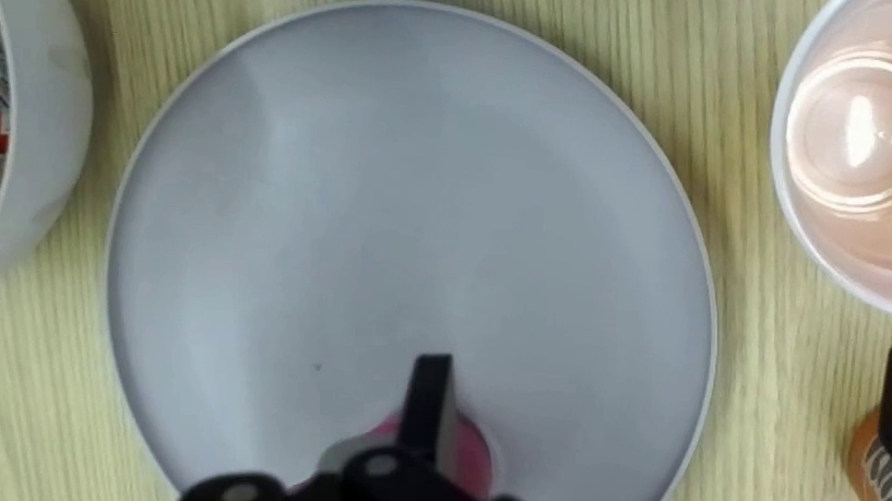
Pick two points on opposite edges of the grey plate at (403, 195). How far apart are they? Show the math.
Actual size ≈ 25.9 cm
Edges: (113, 217), (714, 306)
Size in the image = √((714 − 113)² + (306 − 217)²) = 608 px
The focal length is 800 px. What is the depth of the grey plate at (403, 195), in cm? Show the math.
Depth = focal length × actual size ÷ size in the image = 800 × 25.9 ÷ 608 = 34.1 cm
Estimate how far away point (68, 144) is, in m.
0.301
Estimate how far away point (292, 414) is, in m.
0.360
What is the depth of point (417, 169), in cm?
32.9
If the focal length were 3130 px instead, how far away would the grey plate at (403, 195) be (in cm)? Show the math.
Depth = focal length × actual size ÷ size in the image = 3130 × 25.9 ÷ 608 = 133.3 cm
